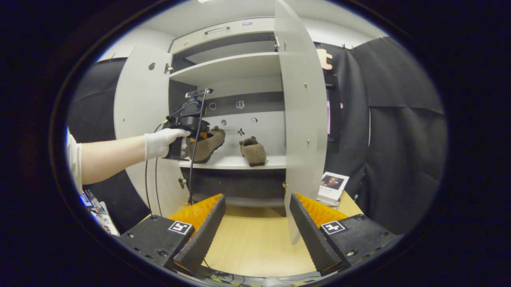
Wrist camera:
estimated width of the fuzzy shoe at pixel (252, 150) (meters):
0.08
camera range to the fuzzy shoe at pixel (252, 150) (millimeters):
416
